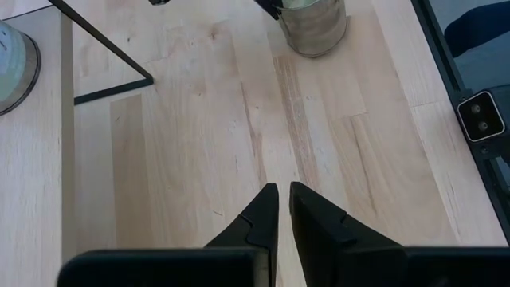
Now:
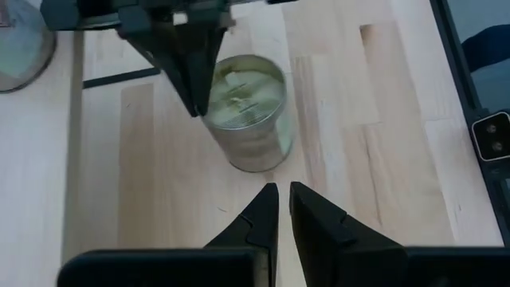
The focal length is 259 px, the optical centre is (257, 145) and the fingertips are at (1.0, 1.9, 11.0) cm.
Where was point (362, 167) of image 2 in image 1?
[352, 158]
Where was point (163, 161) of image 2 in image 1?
[156, 169]
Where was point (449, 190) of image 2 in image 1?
[440, 173]
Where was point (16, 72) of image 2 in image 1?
[3, 96]
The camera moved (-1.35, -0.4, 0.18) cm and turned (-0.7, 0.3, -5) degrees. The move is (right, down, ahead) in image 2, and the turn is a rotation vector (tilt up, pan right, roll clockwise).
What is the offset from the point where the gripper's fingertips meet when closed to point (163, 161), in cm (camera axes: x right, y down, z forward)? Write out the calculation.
Same point in image 1: (156, 169)
Lens distortion: small
With the camera's turn undone = (156, 169) rotated by (0.7, -0.3, 5) degrees = (153, 157)
Shift in x = 153 − 163 = -10 px
Pixels from centre = 153 − 257 = -104 px
Depth = (focal length × move right − pixels from centre × move ahead) / shift = (259 × (-1.35) − (-104) × 0.18) / (-10) = (-349.65 − (-18.72)) / (-10) = -330.93 / (-10) = 33.1 cm
Right of the camera = (x − centre x) × depth / focal length = (163 − 257) × 33.1 / 259 = -12.0 cm
Down from the camera = (y − centre y) × depth / focal length = (161 − 145) × 33.1 / 259 = 2.0 cm
From the fingertips = (right, down, depth) − fingertips = (-12.0, 2.0, 33.1) − (1.0, 1.9, 11.0) = (-13.0, 0.1, 22.1) cm
Between the fingers? no
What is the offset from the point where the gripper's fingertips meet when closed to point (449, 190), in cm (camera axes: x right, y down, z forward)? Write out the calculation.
Same point in image 1: (440, 173)
Lens distortion: small
With the camera's turn undone = (440, 173) rotated by (0.7, -0.3, 5) degrees = (435, 185)
Shift in x = 435 − 449 = -14 px
Pixels from centre = 435 − 257 = 178 px
Depth = (focal length × move right − pixels from centre × move ahead) / shift = (259 × (-1.35) − 178 × 0.18) / (-14) = (-349.65 − 32.04) / (-14) = -381.69 / (-14) = 27.3 cm
Right of the camera ≈ 20.5 cm
Down from the camera ≈ 4.8 cm
From the fingertips = (right, down, depth) − fingertips = (20.5, 4.8, 27.3) − (1.0, 1.9, 11.0) = (19.5, 2.9, 16.3) cm
Between the fingers? no
